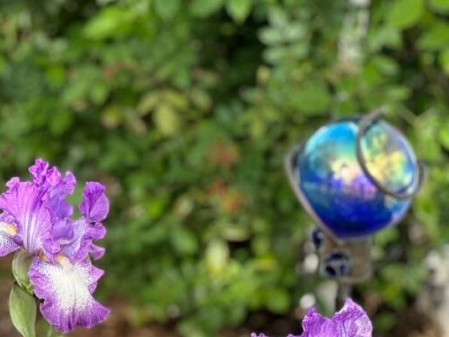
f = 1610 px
0.2 meters: is the blue gazing ball wider than that?
A. Yes
B. No
B
How far into the scene is the blue gazing ball, counting from the camera?
A. 1.7 meters
B. 0.9 meters
C. 3.0 meters
A
